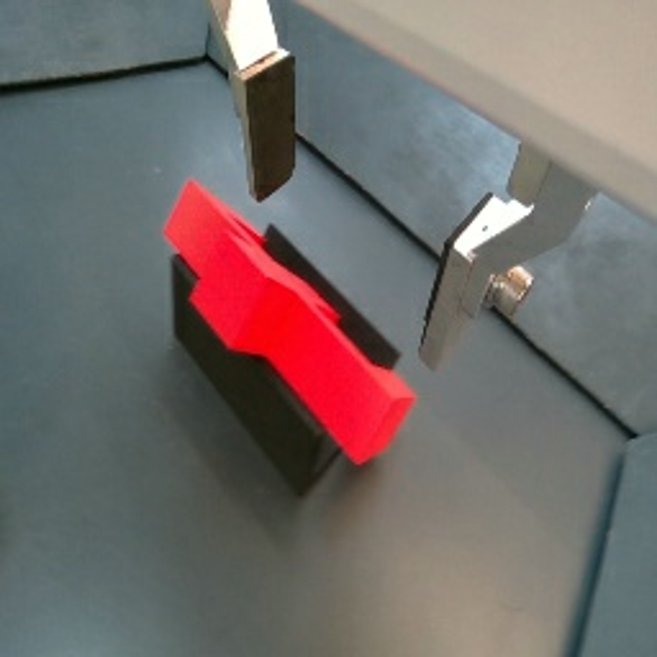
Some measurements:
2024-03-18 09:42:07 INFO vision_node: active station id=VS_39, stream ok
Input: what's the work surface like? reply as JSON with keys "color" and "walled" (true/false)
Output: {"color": "dark blue-gray", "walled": true}
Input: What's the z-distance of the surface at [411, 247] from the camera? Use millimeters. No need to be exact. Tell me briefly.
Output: Close to 391 millimetres.
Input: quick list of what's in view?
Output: A red angular block, a black slotted holder, two metal gripper fingers and a gray bin with low walls.
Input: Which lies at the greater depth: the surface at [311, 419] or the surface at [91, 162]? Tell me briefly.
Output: Farther: the surface at [91, 162]
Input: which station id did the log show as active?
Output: The active station id is VS_39.
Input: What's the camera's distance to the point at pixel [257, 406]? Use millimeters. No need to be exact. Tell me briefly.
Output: The point at pixel [257, 406] sits about 222 millimetres away.
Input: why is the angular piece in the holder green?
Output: It isn't green, it's bright red.
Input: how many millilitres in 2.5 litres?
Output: 2.5 litres is 2500 millilitres.
